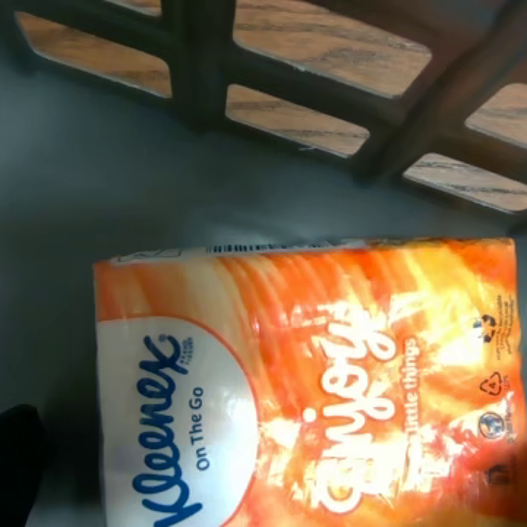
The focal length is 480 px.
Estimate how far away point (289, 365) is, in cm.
7.7
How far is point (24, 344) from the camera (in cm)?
10.4
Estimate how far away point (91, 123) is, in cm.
10.4
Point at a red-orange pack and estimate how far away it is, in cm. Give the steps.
Location: (314, 404)
Edge pixels: (99, 390), (521, 381)
Size in pixels = √((521 - 99)² + (390 - 381)²) = 422 px
True size ≈ 6.9 cm
Depth = focal length × true size / size in pixels = 480 × 6.9 / 422 = 7.8 cm
